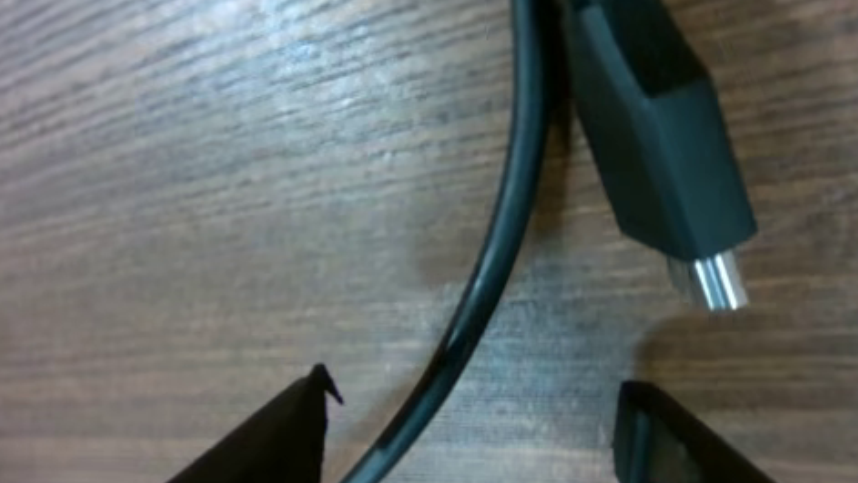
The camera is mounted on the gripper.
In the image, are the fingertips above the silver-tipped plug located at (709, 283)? no
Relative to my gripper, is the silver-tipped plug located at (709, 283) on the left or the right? right
